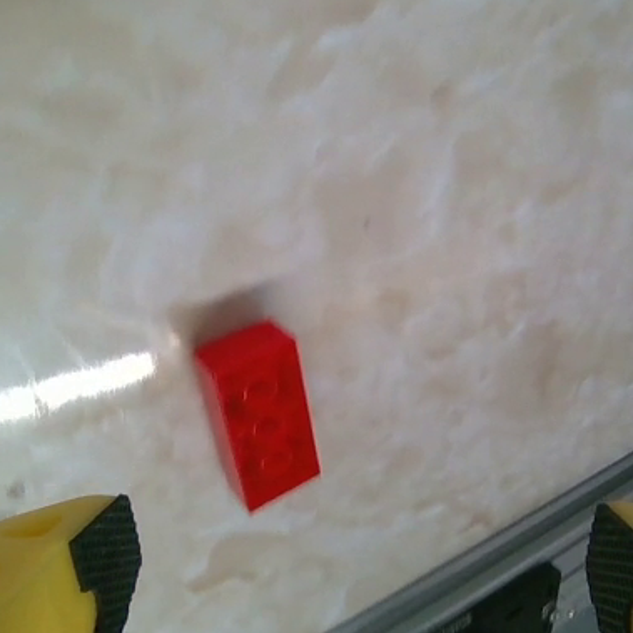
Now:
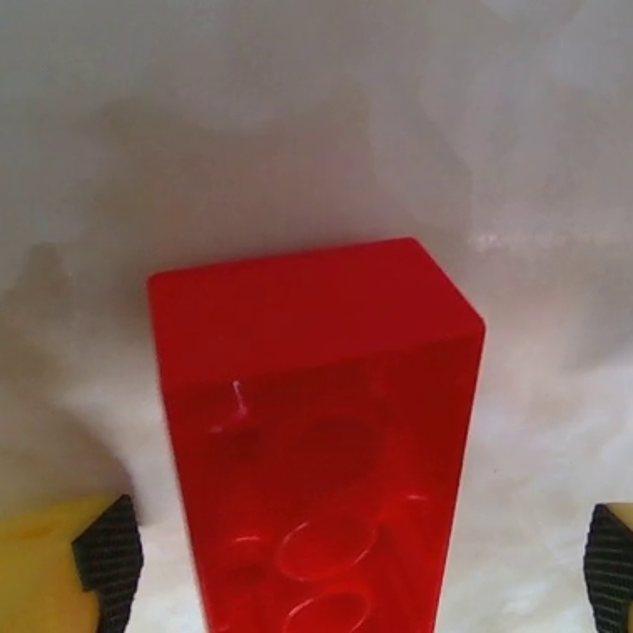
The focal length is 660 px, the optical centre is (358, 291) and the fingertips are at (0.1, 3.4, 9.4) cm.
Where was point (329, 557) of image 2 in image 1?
[268, 432]
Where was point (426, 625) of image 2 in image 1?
[313, 457]
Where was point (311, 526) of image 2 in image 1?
[259, 421]
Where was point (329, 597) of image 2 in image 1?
[273, 454]
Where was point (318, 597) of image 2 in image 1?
[270, 454]
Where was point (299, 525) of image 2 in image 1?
[258, 421]
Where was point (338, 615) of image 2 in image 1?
[279, 461]
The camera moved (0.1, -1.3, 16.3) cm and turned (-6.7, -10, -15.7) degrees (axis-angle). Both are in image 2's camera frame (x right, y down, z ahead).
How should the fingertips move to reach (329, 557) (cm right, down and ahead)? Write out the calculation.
In image 1: (268, 432)
Lens distortion: small
Corrected for the turn = (268, 432) rotated by (6.7, 10, 15.7) degrees = (360, 339)
Disparity in y = 339 - 557 = -218 px
Pixels from centre = 339 - 291 = 48 px
Depth = (focal length × move down - pixels from centre × move ahead) / disparity = (660 × (-1.3) - 48 × 16.3) / (-218) = (-858 - 782.4) / (-218) = -1640.4 / (-218) = 7.5 cm
Right of the camera = (x - centre x) × depth / focal length = (329 - 358) × 7.5 / 660 = -0.3 cm
Down from the camera = (y - centre y) × depth / focal length = (557 - 291) × 7.5 / 660 = 3.0 cm
Offset = (right, down, depth) - fingertips = (-0.3, 3.0, 7.5) - (0.1, 3.4, 9.4) = (-0.4, -0.4, -1.9) cm
Is that point where the fingertips would close? maybe
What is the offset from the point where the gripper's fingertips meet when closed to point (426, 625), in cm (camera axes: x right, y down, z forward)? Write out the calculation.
In image 1: (313, 457)
Lens distortion: small
Corrected for the turn = (313, 457) rotated by (6.7, 10, 15.7) degrees = (395, 375)
Disparity in y = 375 - 625 = -250 px
Pixels from centre = 375 - 291 = 84 px
Depth = (focal length × move down - pixels from centre × move ahead) / disparity = (660 × (-1.3) - 84 × 16.3) / (-250) = (-858 - 1369.2) / (-250) = -2227.2 / (-250) = 8.9 cm
Right of the camera = (x - centre x) × depth / focal length = (426 - 358) × 8.9 / 660 = 0.9 cm
Down from the camera = (y - centre y) × depth / focal length = (625 - 291) × 8.9 / 660 = 4.5 cm
Offset = (right, down, depth) - fingertips = (0.9, 4.5, 8.9) - (0.1, 3.4, 9.4) = (0.8, 1.1, -0.5) cm
Is that point where the fingertips would close? yes
